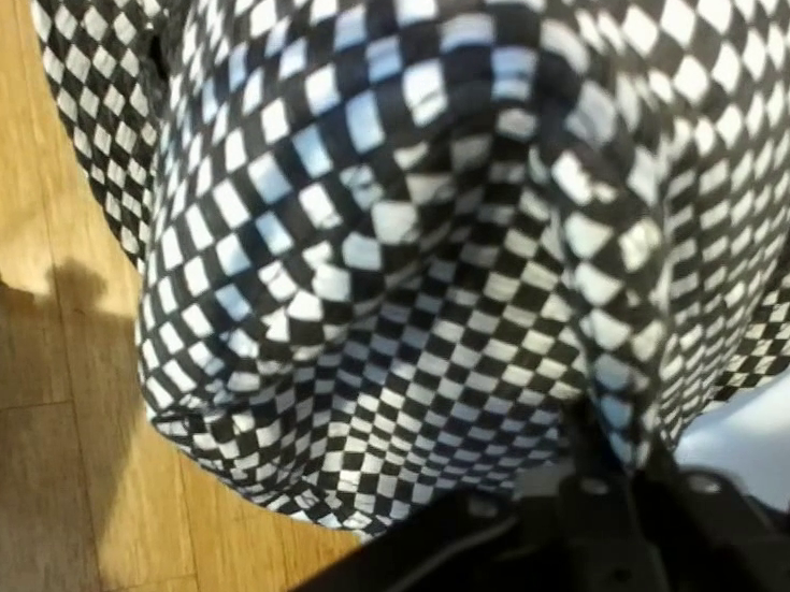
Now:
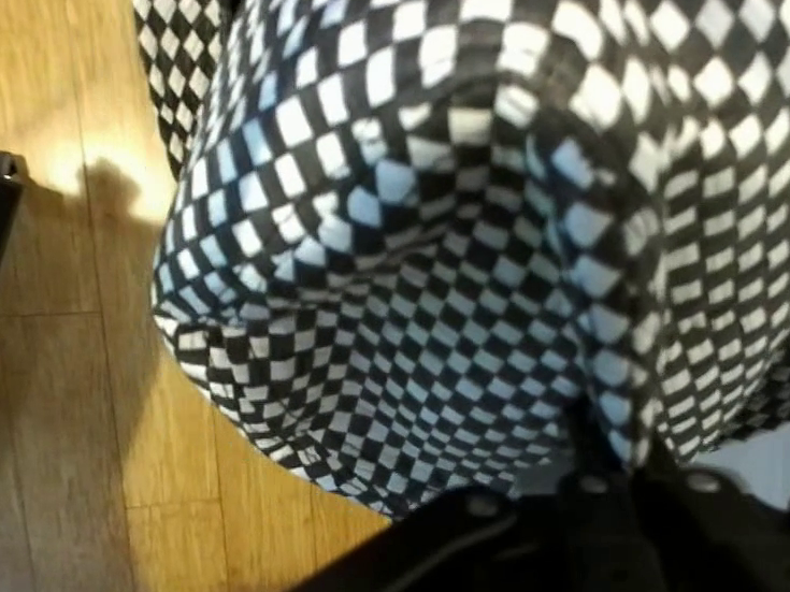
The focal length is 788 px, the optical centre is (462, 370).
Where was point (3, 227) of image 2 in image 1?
out of view
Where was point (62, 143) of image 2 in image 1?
[32, 248]
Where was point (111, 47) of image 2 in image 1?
[75, 161]
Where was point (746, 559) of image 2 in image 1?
on the gripper
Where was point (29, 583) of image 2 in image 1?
out of view
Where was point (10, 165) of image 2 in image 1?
out of view
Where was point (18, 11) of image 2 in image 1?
out of view
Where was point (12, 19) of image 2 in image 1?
out of view
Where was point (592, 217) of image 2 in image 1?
moved
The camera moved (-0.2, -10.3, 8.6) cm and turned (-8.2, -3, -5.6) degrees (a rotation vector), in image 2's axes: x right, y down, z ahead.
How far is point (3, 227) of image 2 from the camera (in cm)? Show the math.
In image 1: out of view, so can't triangulate
Depth ≈ 99.8 cm
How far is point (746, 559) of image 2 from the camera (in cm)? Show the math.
In image 1: it moves with the camera, so can't triangulate
Depth ≈ 10.0 cm
